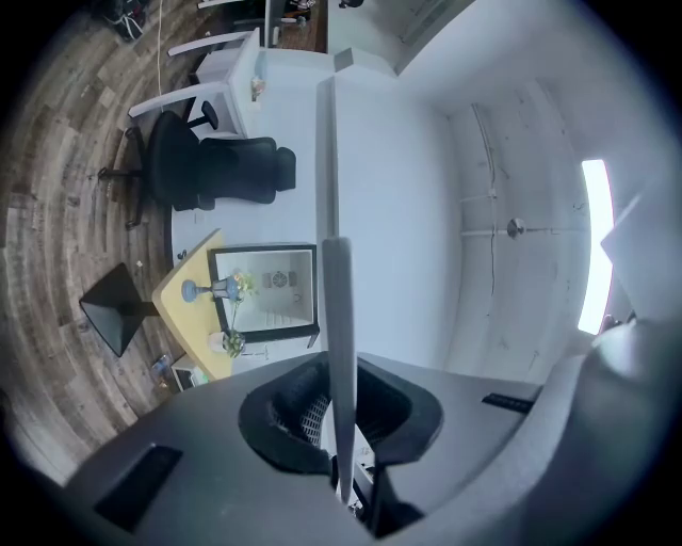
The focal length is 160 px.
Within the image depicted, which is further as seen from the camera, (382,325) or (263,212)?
(382,325)

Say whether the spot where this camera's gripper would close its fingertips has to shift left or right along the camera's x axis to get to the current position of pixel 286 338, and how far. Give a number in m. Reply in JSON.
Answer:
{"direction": "left", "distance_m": 0.266}

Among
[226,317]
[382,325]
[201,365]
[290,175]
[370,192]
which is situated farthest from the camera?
[382,325]

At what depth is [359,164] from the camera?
116.5cm

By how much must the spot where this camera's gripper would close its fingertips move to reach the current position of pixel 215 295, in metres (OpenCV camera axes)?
(-0.390, 0.018, 0.307)

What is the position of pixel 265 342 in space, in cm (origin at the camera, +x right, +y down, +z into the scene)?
(-35.3, 33.2, 68.3)

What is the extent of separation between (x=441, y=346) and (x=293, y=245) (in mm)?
2152

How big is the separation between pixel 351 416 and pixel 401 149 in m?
1.816

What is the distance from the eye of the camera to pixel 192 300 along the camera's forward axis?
0.400 m

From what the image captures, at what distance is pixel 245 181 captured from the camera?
0.919 metres

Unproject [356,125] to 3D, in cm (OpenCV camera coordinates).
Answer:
(13.7, -128.8, 110.7)

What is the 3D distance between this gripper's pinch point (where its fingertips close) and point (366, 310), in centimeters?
130.3

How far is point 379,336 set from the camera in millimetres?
1455

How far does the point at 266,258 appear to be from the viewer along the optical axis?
820 millimetres

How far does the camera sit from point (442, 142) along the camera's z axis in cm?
139.7

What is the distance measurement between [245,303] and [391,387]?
0.952 metres

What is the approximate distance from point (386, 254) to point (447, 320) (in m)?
1.240

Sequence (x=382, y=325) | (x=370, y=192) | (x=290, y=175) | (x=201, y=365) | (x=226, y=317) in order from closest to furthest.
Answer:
1. (x=201, y=365)
2. (x=226, y=317)
3. (x=290, y=175)
4. (x=370, y=192)
5. (x=382, y=325)

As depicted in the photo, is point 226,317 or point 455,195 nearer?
point 226,317

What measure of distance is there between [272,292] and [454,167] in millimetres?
2301

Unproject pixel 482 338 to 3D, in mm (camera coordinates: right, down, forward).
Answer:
(1630, 762, 1420)

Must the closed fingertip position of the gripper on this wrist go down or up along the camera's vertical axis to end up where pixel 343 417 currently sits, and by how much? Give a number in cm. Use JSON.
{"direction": "down", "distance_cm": 2.2}

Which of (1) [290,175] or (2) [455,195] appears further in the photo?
(2) [455,195]

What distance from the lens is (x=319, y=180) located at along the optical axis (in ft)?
3.945

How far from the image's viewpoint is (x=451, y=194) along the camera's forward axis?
1499mm

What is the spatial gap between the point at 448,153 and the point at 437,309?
1.865 metres

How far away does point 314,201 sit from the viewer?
1214mm
